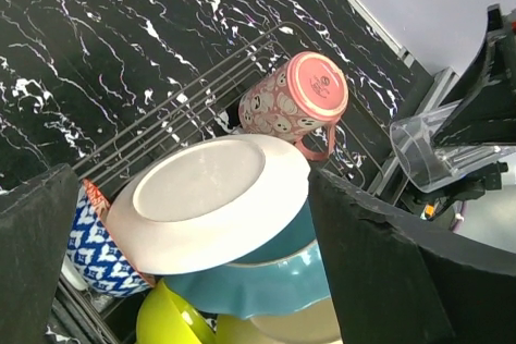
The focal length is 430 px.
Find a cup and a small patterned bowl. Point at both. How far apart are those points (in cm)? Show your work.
Cup: pixel (303, 98), depth ≈ 46.6 cm
Small patterned bowl: pixel (95, 256), depth ≈ 33.7 cm
Offset across the image ≈ 23.7 cm
Depth offset = 46.6 - 33.7 = 12.9 cm
Distance = sqrt(offset across the image^2 + depth offset^2) = sqrt(23.7^2 + 12.9^2) = 27.0 cm
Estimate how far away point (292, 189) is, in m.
0.354
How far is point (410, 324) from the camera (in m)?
0.079
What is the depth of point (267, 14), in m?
0.695
